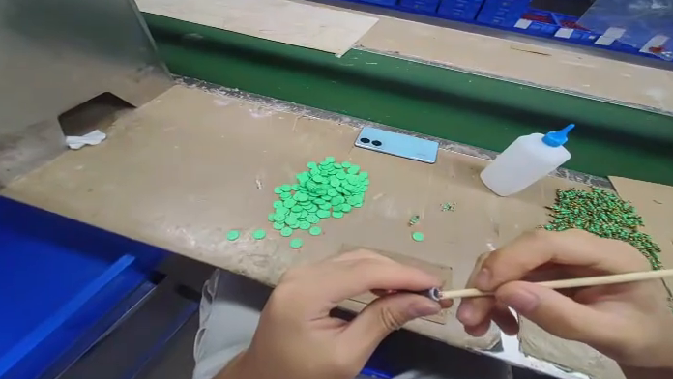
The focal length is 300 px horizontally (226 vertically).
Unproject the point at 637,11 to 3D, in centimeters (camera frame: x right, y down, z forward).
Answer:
(43.9, -33.6, 36.5)

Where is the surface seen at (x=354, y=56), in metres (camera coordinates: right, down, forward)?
(0.055, -0.522, 0.815)

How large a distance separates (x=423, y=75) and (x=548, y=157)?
0.49 m

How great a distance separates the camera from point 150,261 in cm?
63.7

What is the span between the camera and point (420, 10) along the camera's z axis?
2.71 m

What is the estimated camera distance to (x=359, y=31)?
93.1cm

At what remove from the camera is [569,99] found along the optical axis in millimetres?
768

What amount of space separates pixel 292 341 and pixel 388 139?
505 millimetres

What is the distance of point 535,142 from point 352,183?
298mm

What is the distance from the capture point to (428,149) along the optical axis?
591 millimetres

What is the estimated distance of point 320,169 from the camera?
54.6 cm

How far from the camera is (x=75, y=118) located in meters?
0.60

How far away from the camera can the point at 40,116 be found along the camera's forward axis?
0.47m

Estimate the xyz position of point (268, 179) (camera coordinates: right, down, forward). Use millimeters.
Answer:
(-118, -25, 540)

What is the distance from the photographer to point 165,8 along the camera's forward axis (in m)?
0.89
